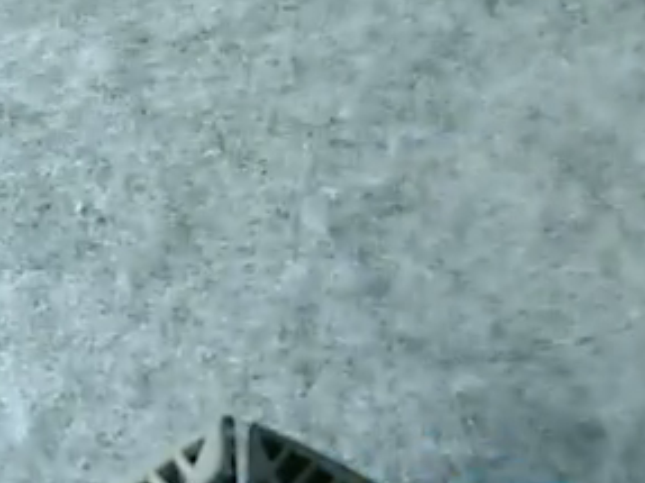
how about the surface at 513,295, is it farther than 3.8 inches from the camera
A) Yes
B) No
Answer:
A
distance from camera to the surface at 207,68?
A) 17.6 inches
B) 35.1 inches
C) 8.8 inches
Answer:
C
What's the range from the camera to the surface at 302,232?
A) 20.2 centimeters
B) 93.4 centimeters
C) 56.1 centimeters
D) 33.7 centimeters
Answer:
A
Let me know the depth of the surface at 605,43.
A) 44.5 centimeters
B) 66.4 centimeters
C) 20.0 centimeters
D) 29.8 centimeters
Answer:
C
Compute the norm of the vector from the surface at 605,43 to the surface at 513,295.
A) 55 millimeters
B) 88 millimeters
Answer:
A
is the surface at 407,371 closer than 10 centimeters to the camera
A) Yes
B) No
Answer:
B
